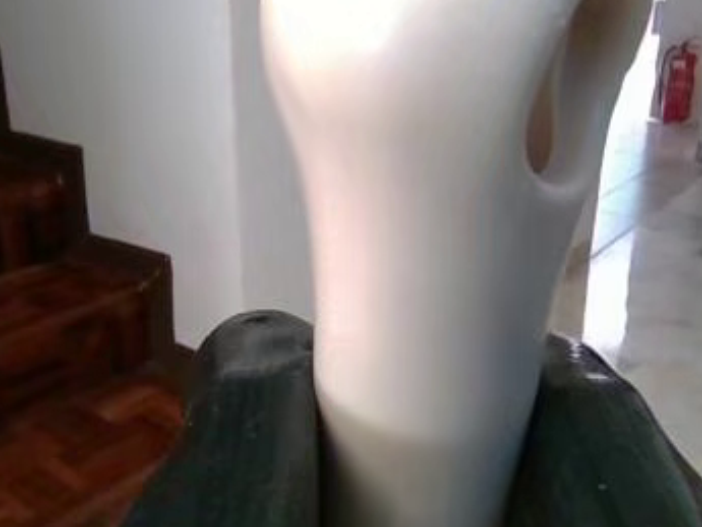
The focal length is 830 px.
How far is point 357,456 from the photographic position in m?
0.073

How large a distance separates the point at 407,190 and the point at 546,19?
0.015 m

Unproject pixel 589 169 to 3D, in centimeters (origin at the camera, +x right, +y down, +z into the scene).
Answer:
(2.0, -0.8, 7.1)

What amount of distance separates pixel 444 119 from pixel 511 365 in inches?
0.86

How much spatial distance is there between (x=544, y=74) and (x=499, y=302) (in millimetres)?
18

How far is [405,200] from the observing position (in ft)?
0.204

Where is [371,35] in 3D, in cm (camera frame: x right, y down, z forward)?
(0.1, -1.6, 5.9)

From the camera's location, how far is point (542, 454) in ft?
0.237

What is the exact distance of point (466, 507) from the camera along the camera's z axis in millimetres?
75

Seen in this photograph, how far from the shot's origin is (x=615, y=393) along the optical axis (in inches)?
2.94

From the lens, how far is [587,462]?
2.66 inches

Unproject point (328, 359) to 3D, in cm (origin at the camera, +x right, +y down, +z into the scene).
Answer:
(-0.2, 0.8, 7.2)

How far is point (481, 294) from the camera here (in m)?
0.065

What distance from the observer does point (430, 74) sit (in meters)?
0.059

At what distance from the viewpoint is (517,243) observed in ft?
0.212
